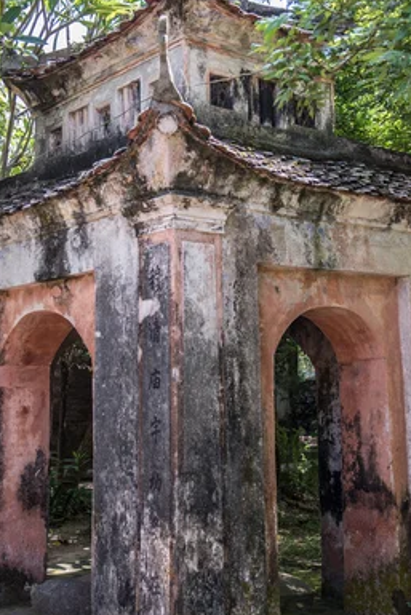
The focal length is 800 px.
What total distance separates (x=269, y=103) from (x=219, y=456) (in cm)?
418

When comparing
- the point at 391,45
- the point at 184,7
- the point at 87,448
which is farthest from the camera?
the point at 87,448

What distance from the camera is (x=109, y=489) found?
6892mm

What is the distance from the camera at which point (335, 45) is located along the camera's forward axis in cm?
699

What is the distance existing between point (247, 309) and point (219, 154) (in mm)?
1347

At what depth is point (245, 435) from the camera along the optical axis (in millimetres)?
6746

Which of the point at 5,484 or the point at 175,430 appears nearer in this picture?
the point at 175,430

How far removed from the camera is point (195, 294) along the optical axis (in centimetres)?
661

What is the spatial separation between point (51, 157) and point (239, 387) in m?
4.41

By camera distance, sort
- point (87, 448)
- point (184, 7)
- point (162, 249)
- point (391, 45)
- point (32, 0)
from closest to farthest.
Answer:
point (391, 45) → point (162, 249) → point (184, 7) → point (32, 0) → point (87, 448)

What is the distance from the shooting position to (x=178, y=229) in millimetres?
6547

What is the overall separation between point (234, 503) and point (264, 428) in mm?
745

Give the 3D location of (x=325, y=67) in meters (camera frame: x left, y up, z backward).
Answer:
(-1.01, 2.01, -6.77)

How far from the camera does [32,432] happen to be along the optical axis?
30.0 feet

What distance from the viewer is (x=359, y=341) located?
8310 millimetres

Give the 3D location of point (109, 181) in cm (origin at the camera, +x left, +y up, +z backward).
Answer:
(83, 109, -694)

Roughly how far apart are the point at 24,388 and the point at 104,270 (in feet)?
8.32

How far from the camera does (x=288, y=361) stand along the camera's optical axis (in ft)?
54.2

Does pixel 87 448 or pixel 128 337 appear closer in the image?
pixel 128 337

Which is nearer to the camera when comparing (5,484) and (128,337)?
(128,337)

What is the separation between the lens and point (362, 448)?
8300 mm

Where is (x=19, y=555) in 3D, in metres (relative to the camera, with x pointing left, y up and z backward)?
(2.09, -2.80, -8.90)

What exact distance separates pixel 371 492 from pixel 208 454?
2485mm
